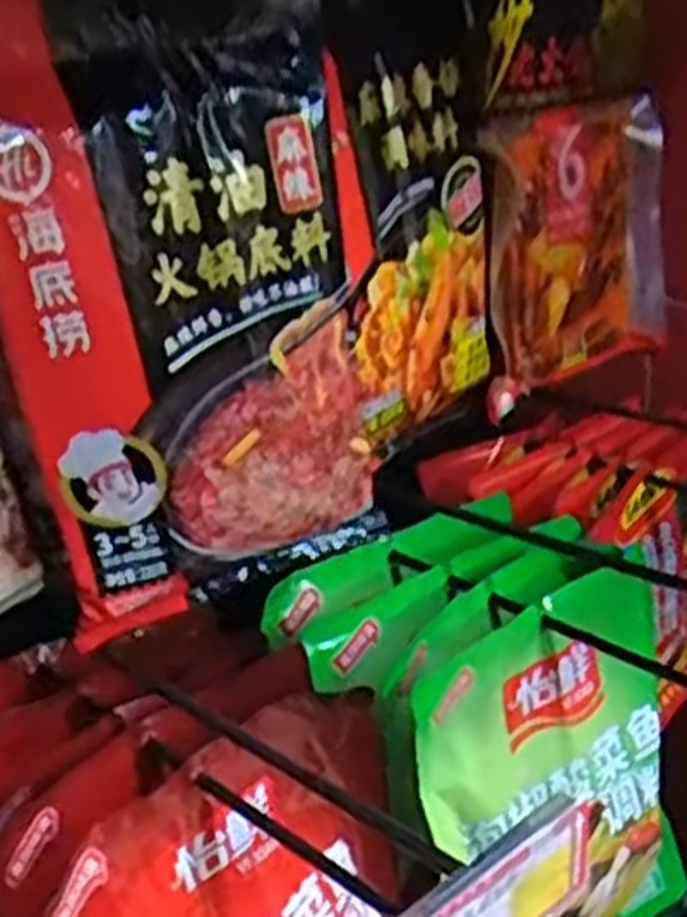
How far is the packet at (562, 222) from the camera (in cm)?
65.6
